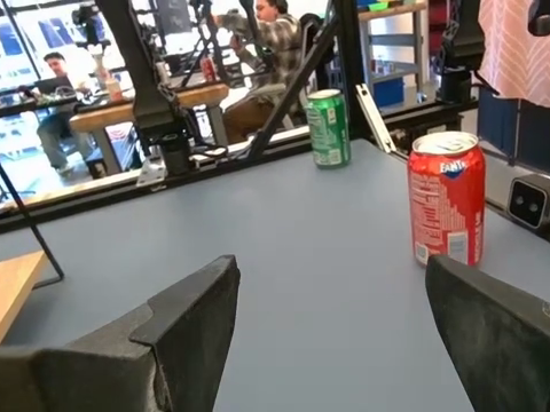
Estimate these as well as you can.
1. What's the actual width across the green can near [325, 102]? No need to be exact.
59 millimeters
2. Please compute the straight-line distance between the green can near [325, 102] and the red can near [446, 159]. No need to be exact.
321 millimeters
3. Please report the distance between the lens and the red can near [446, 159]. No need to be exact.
309 millimeters
